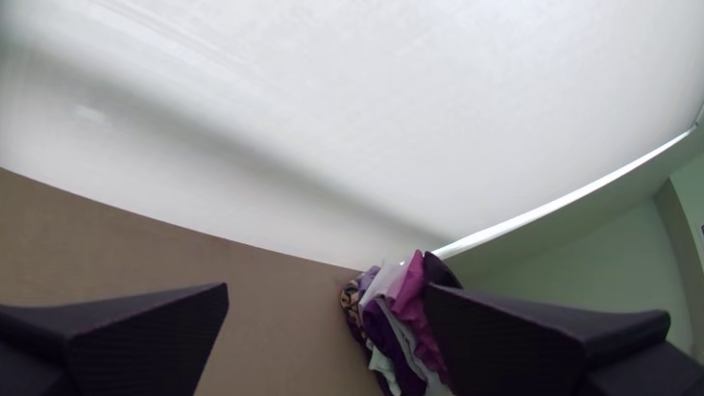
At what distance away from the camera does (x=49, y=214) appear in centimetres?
29.5

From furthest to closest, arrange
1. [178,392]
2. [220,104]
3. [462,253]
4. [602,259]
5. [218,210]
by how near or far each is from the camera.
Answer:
[602,259] → [462,253] → [218,210] → [220,104] → [178,392]

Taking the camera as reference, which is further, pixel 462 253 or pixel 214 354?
pixel 462 253

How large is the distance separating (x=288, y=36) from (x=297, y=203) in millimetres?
375

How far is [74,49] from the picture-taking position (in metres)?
0.251

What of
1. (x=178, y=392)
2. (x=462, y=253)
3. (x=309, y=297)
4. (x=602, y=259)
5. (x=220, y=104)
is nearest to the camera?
(x=178, y=392)

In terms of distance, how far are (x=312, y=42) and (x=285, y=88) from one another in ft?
0.262

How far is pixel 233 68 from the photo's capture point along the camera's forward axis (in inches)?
14.09

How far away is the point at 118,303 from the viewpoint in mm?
57

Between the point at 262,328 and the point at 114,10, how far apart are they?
1.683 feet

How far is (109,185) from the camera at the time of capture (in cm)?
47.6

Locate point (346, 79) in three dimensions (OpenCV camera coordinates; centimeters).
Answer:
(-0.6, -15.4, 41.2)

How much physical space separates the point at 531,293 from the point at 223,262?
184.1 centimetres

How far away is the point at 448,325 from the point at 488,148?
60.1cm

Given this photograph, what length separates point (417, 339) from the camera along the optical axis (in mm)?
628

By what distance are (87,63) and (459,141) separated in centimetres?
59.8

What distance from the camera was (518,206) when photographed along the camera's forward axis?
3.115 ft

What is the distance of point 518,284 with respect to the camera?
1.798 m

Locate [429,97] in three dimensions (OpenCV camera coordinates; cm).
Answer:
(11.7, -14.9, 46.8)

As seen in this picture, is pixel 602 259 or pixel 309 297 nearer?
pixel 309 297

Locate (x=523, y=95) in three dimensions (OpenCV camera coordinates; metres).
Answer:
(0.291, -0.172, 0.486)

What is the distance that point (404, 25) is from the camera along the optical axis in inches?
13.68
